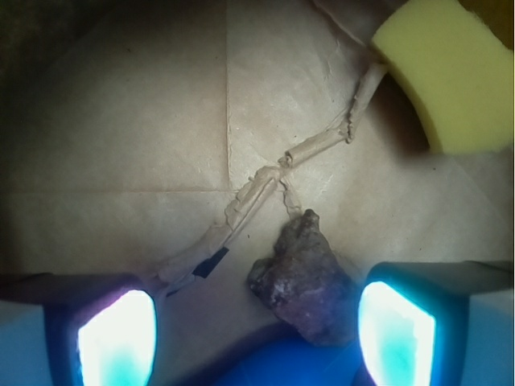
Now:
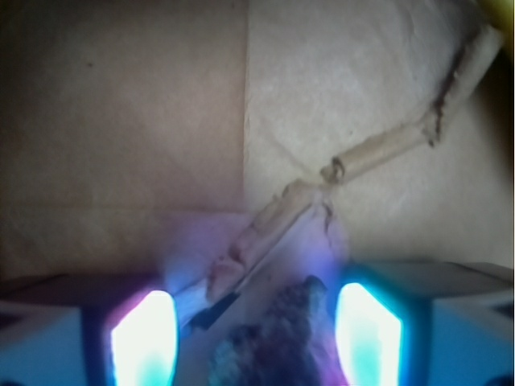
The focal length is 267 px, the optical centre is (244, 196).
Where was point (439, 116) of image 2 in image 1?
[349, 123]
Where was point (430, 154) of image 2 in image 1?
[346, 148]
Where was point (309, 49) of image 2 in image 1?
[266, 85]
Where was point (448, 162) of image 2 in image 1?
[359, 152]
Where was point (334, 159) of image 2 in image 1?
[286, 152]
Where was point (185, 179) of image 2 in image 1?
[189, 169]
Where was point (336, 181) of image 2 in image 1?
[288, 165]
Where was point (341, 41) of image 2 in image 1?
[286, 79]
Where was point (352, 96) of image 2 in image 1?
[294, 113]
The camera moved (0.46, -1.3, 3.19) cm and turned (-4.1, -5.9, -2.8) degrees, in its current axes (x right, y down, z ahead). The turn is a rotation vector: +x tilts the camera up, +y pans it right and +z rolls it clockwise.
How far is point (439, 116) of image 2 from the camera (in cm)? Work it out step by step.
Same point in image 1: (349, 123)
Lens distortion: too large to triangulate
Estimated depth ≈ 6.1 cm
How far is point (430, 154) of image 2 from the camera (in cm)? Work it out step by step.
Same point in image 1: (346, 148)
Lens distortion: too large to triangulate
Estimated depth ≈ 6.2 cm
